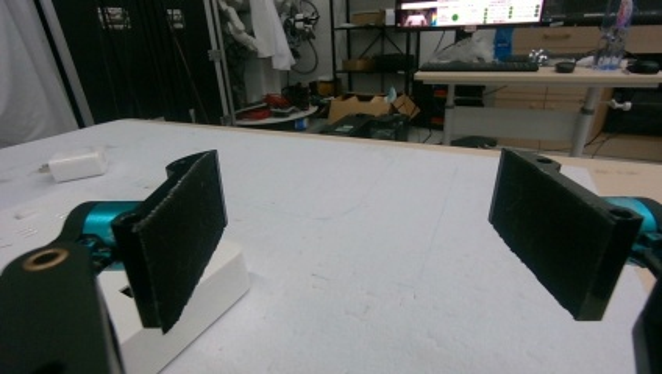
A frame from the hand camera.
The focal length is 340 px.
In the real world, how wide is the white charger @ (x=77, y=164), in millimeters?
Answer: Around 35 mm across.
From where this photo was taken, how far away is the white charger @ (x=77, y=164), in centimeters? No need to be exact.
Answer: About 39 cm from the camera.
